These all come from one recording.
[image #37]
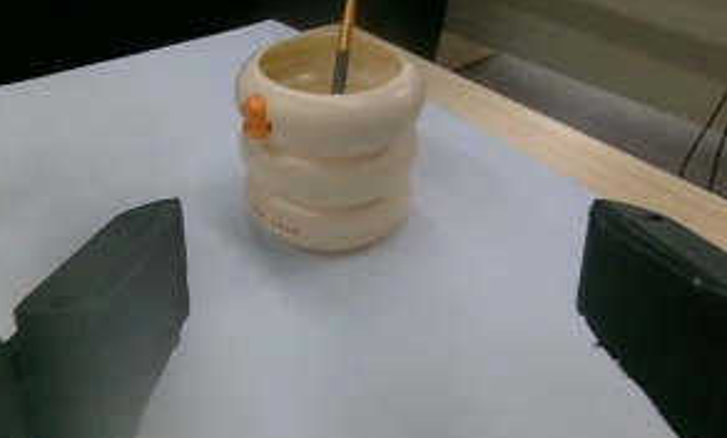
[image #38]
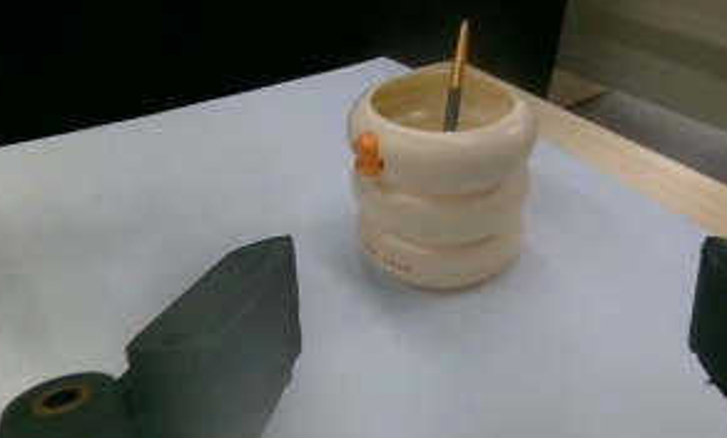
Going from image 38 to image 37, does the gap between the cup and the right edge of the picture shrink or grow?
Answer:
grow
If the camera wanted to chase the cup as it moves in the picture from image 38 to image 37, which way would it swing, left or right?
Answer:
left
